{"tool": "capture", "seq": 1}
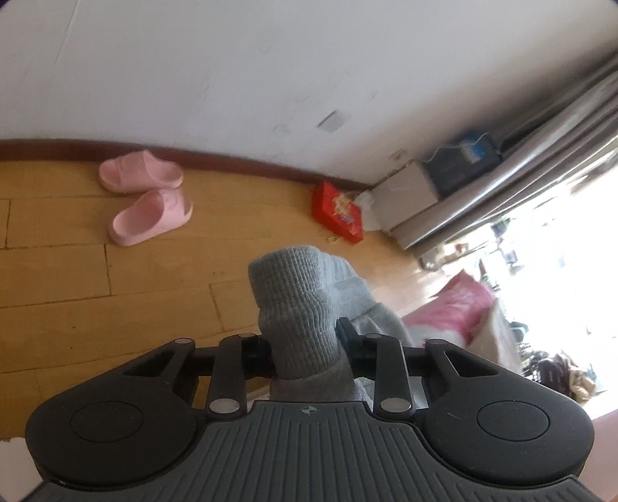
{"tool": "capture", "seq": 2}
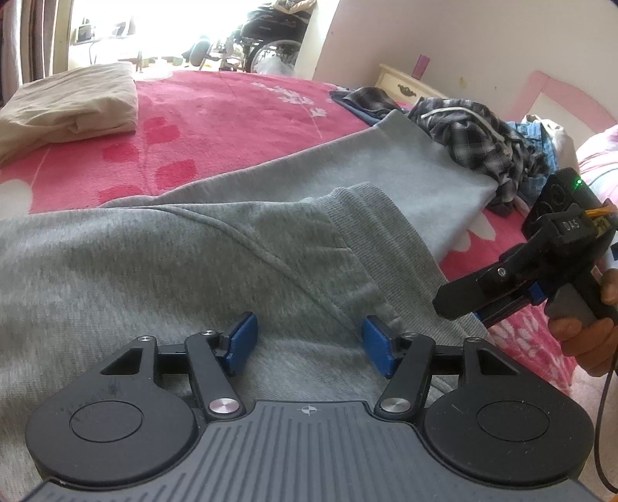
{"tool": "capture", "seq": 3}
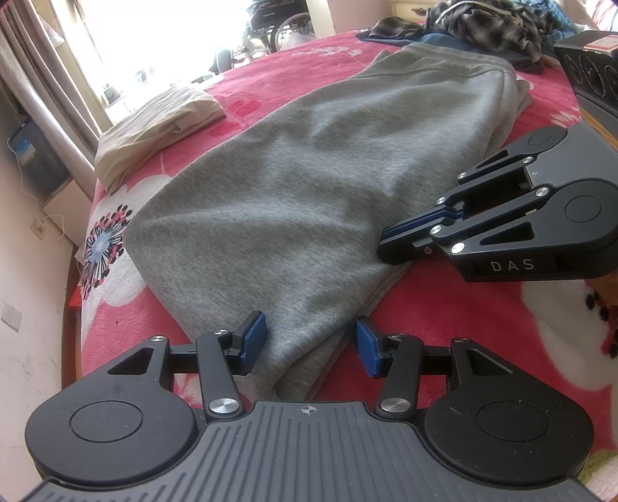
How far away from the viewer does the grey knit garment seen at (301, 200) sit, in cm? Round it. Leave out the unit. 21
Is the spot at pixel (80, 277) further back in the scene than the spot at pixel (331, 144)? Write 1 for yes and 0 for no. 1
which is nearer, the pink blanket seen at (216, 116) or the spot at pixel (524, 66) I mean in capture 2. pink blanket seen at (216, 116)
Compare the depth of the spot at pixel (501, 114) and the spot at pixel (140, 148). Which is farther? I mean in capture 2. spot at pixel (501, 114)
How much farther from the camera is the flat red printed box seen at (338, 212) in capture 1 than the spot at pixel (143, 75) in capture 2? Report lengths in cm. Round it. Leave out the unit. 73
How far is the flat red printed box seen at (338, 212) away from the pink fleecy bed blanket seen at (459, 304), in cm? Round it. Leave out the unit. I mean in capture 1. 71
